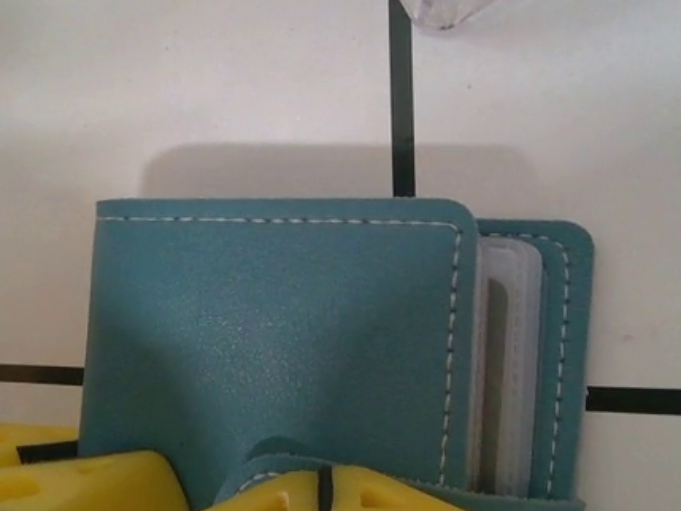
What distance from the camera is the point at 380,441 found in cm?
8.7

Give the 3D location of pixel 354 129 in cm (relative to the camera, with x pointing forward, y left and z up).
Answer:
(10.7, -0.2, 2.1)

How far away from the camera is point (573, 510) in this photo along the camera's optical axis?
0.087 metres

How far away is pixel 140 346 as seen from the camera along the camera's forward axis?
0.325ft

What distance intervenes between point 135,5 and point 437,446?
98 millimetres

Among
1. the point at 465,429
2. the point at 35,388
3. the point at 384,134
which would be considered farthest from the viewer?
the point at 35,388

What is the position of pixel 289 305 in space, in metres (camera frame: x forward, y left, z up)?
(0.090, 0.007, -0.007)

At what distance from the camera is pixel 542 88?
0.098 metres

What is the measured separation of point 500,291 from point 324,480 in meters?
0.035

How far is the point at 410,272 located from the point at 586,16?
0.049 m

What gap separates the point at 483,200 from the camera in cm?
10.1

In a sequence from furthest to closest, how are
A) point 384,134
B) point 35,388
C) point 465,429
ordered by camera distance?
point 35,388 > point 384,134 > point 465,429

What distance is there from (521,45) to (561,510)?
6.9cm

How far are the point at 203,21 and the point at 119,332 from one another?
5.9 centimetres

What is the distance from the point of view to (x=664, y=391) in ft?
0.304

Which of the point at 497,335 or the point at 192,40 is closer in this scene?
the point at 497,335

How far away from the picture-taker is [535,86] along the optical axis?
9.9cm

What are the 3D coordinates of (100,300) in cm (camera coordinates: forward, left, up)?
(10.3, 4.0, -0.8)

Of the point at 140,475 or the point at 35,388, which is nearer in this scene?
the point at 140,475

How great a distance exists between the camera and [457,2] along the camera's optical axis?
0.102 metres

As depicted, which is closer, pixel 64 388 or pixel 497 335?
pixel 497 335

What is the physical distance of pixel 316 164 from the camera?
109mm
